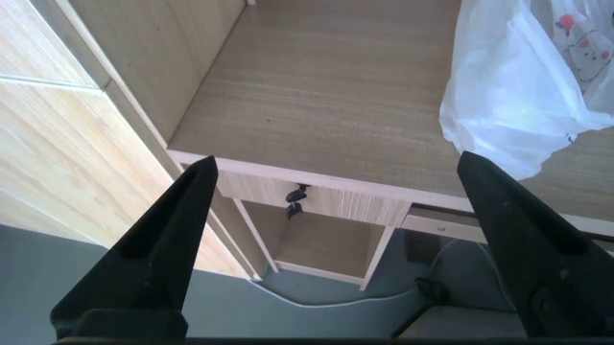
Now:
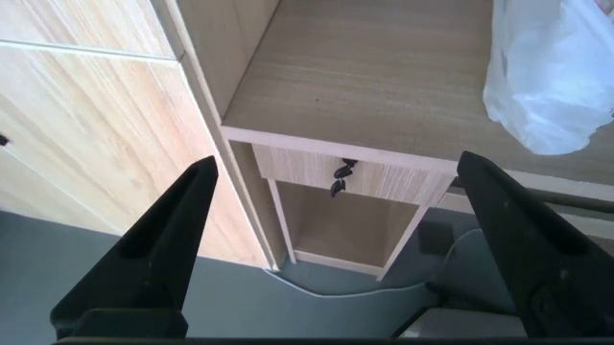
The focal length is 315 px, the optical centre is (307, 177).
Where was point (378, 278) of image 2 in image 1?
[361, 287]
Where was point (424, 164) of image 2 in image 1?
[375, 189]
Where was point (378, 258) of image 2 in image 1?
[359, 269]
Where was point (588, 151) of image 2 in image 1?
[547, 175]
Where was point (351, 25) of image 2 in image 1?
[311, 38]
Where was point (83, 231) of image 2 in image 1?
[67, 240]
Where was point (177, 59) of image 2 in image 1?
[100, 88]
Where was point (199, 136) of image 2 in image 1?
[145, 160]
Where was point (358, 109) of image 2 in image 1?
[309, 130]
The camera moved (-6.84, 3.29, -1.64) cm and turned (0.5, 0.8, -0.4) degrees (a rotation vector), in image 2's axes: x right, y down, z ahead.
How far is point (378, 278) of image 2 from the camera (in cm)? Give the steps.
In image 1: (361, 287)
Lens distortion: small
Without the rotation = (361, 287) rotated by (-0.5, -0.8, 0.4) degrees = (356, 290)
Parallax in x = 356 - 378 = -22 px
Pixels from centre = 356 - 307 = 49 px
Depth = (focal length * move right - pixels from centre * move ahead) / parallax = (315 * (-6.84) - 49 * (-1.64)) / (-22) = (-2154.6 - (-80.36)) / (-22) = -2074.24 / (-22) = 94.3 cm
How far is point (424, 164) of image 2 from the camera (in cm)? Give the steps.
In image 1: (375, 189)
Lens distortion: small
Without the rotation = (375, 189) rotated by (-0.5, -0.8, 0.4) degrees = (370, 192)
Parallax in x = 370 - 424 = -54 px
Pixels from centre = 370 - 307 = 63 px
Depth = (focal length * move right - pixels from centre * move ahead) / parallax = (315 * (-6.84) - 63 * (-1.64)) / (-54) = (-2154.6 - (-103.32)) / (-54) = -2051.28 / (-54) = 38.0 cm
